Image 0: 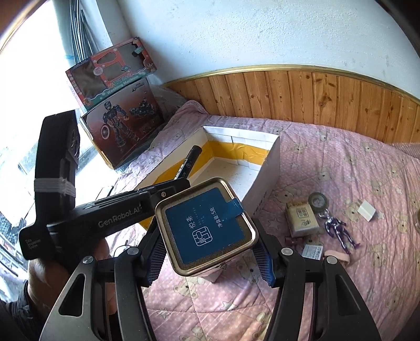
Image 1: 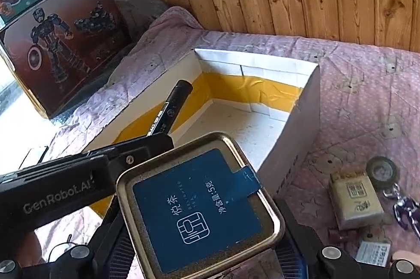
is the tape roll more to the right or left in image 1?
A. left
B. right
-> B
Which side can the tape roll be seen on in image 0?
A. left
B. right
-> B
